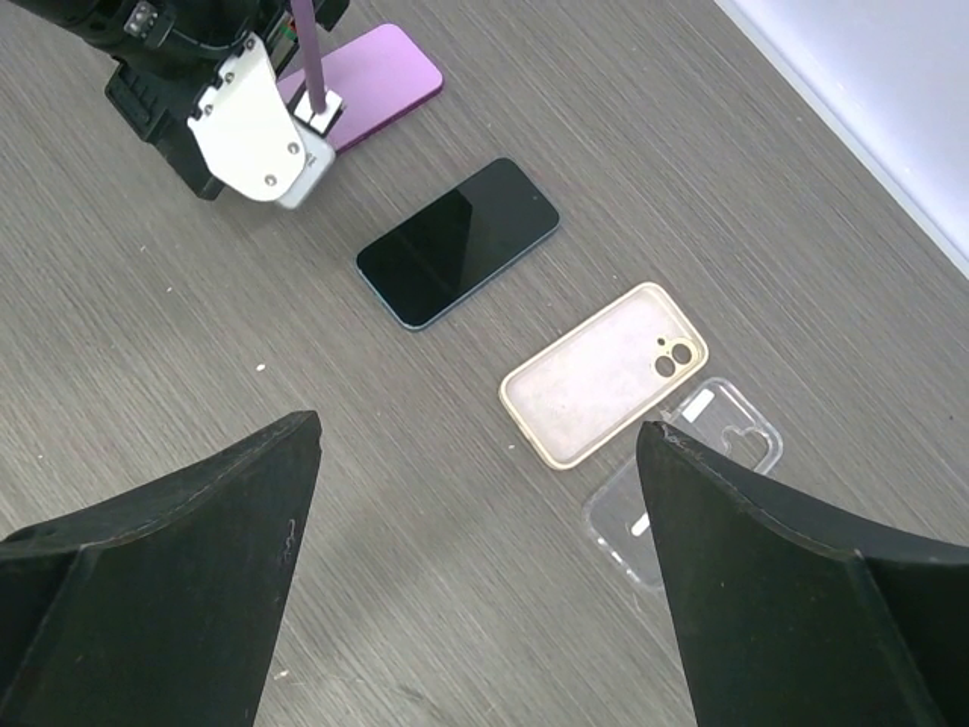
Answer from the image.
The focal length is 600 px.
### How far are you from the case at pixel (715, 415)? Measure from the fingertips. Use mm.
330 millimeters.

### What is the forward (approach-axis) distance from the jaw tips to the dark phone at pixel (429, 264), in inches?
9.4 inches.

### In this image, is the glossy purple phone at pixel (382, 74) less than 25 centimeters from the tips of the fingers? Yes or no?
No.

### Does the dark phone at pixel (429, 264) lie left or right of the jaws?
Left.

